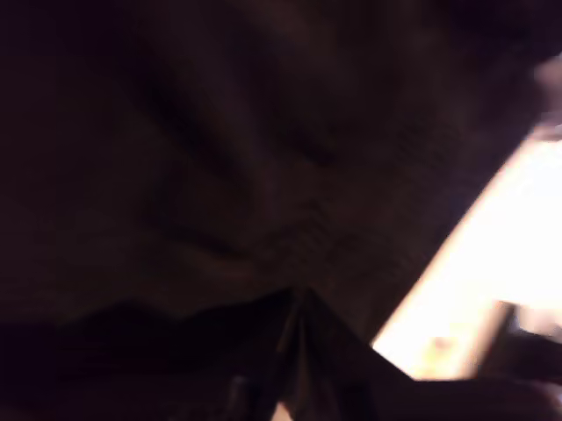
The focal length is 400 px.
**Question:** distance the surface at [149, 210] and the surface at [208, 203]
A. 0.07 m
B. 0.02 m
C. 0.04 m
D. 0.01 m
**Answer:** B

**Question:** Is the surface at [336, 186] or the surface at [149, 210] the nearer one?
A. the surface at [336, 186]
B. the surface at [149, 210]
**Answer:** B

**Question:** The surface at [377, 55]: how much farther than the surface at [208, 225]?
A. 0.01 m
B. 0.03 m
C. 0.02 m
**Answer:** B

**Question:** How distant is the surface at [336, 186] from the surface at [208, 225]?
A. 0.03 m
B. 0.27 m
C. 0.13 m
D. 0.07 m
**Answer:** D

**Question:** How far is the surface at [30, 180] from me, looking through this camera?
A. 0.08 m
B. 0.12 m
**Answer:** B

